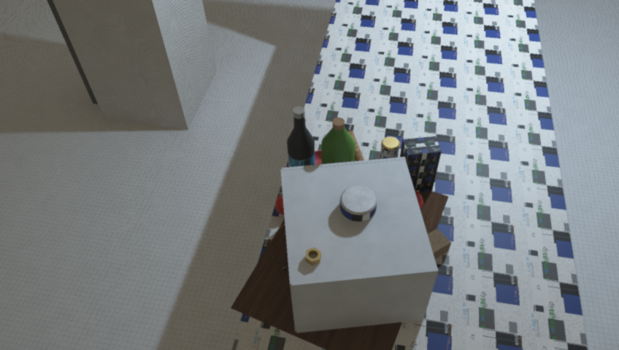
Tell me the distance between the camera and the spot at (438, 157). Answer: As far as I can tell, the spot at (438, 157) is 144cm from the camera.
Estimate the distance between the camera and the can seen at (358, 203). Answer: The camera sees the can seen at (358, 203) at a depth of 119cm.
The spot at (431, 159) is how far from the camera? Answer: The photo places the spot at (431, 159) at a depth of 145cm.
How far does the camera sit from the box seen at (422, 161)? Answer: As far as I can tell, the box seen at (422, 161) is 145cm from the camera.
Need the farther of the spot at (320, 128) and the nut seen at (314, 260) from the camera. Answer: Of the spot at (320, 128) and the nut seen at (314, 260), the one with the larger depth is the spot at (320, 128).
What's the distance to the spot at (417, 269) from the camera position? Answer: In camera coordinates, the spot at (417, 269) has a depth of 112cm.
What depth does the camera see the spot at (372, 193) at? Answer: Seen from the camera, the spot at (372, 193) lies at a depth of 121cm.
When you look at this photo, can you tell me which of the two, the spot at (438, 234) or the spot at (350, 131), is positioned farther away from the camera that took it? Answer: As for the spot at (438, 234) and the spot at (350, 131), the farther away is the spot at (350, 131).
